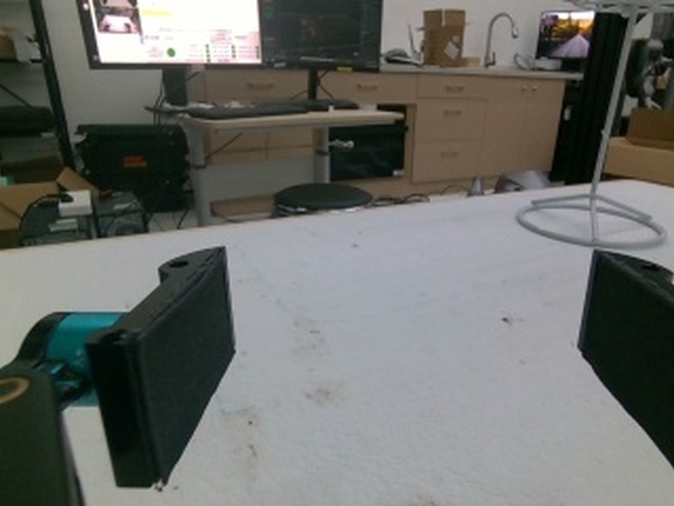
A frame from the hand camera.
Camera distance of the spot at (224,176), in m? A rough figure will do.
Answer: about 1.97 meters
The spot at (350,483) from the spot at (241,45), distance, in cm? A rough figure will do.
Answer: about 181 centimeters
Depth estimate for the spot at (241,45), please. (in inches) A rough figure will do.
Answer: about 68 inches
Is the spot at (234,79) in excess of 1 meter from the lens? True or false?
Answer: true
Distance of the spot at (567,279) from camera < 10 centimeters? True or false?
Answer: false
